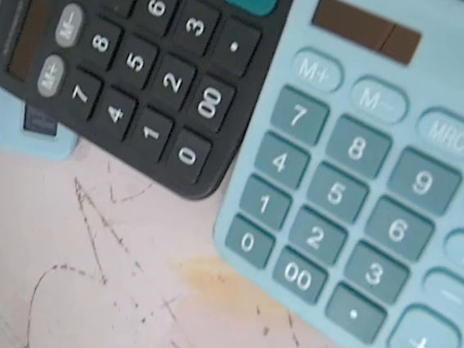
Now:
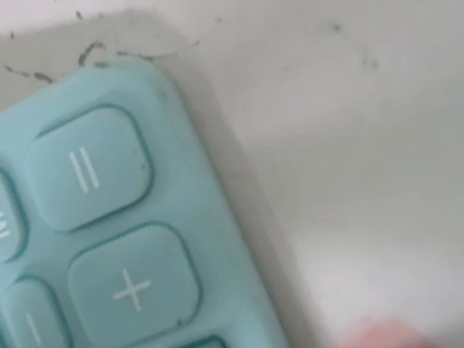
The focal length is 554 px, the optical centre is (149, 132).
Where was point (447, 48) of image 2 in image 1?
out of view
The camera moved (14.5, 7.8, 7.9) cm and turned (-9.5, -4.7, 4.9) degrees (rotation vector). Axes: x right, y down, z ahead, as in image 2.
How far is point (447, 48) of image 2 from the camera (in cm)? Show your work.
In image 1: out of view, so can't triangulate
Depth by eye ~ 7.7 cm
